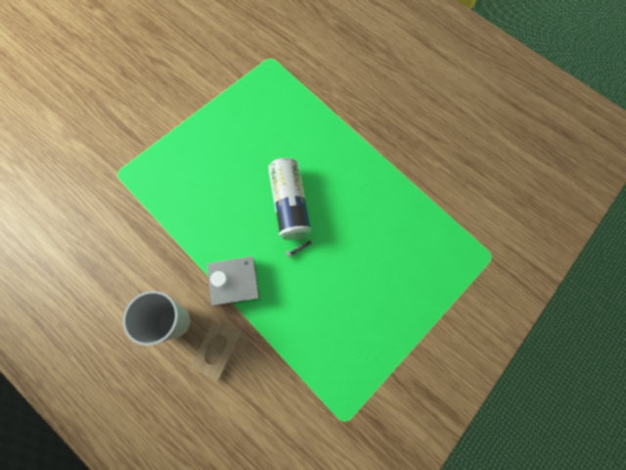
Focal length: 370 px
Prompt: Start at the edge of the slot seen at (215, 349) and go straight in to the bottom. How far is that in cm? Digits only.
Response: 0.8

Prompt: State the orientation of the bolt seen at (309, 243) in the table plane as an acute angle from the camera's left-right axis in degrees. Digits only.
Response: 31

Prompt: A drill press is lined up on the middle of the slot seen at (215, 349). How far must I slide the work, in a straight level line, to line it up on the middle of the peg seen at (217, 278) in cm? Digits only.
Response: 10.4

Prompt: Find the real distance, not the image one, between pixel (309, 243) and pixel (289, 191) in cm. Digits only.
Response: 9.4

